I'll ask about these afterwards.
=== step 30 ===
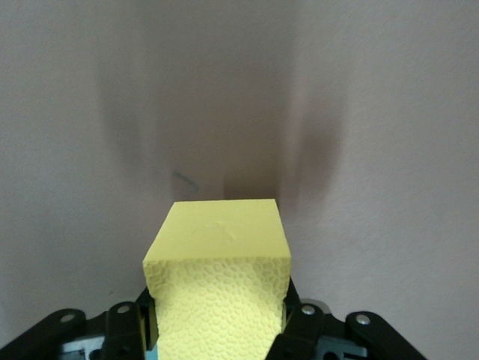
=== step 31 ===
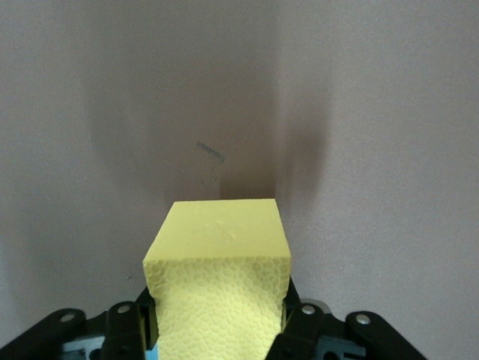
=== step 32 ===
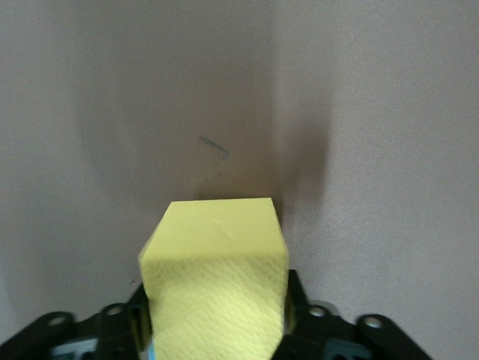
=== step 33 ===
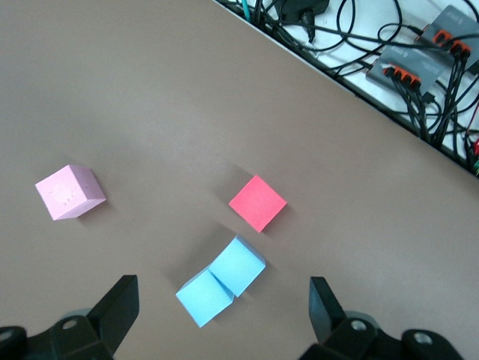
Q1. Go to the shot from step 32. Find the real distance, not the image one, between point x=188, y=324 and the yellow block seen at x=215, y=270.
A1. 3.1cm.

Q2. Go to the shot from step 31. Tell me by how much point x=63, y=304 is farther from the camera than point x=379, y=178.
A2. 6.8cm.

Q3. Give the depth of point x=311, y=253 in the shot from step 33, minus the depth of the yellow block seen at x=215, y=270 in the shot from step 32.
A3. 35.5cm.

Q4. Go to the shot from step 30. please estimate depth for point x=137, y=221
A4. 20.6cm.

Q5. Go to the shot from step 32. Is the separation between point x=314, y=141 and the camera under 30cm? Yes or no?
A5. Yes.

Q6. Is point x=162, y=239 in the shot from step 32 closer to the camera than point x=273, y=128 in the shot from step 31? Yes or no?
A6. Yes.

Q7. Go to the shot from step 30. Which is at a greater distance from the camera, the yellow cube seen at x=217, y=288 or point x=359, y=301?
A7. Point x=359, y=301.

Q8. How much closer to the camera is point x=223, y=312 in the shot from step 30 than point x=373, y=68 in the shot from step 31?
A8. 3.3cm.

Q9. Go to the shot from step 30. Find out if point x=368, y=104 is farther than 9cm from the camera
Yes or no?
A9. Yes.

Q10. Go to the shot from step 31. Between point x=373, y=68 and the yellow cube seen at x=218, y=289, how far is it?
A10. 13.6cm.

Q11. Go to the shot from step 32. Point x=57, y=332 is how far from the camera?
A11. 9.8cm.

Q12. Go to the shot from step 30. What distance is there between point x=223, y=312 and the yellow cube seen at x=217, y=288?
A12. 1.2cm.

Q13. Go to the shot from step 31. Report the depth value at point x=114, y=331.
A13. 9.6cm.

